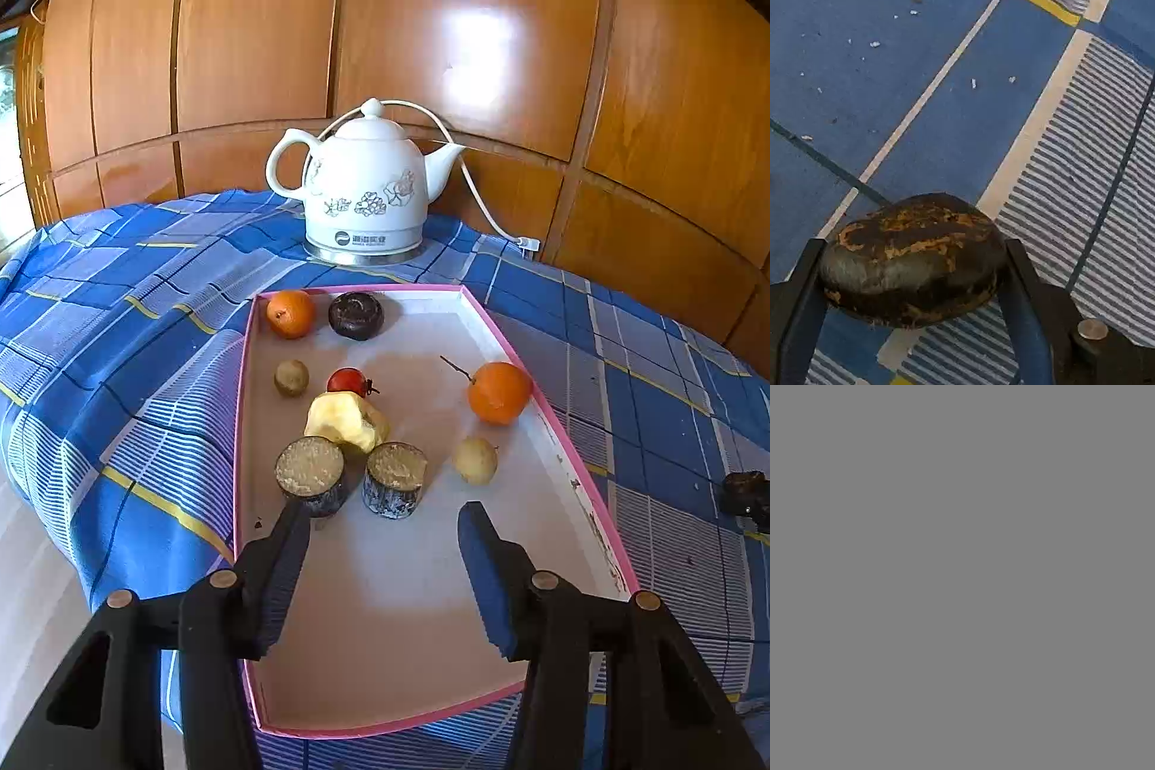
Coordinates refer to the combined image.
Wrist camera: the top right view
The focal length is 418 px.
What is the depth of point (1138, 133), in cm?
14.6
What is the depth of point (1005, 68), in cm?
15.6
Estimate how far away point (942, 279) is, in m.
0.097
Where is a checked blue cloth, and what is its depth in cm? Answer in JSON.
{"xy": [855, 44], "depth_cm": 16.0}
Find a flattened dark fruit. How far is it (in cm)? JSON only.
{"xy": [912, 261], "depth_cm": 9.9}
